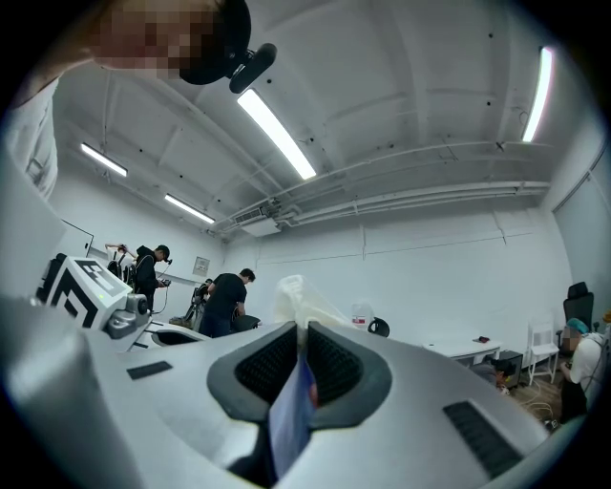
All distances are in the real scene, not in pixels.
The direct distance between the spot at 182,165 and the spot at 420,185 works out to 435cm.
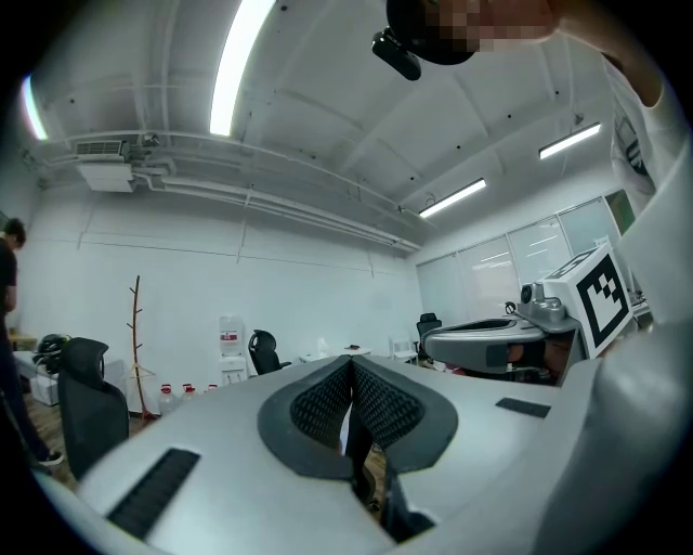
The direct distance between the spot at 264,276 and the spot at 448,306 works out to 349cm.
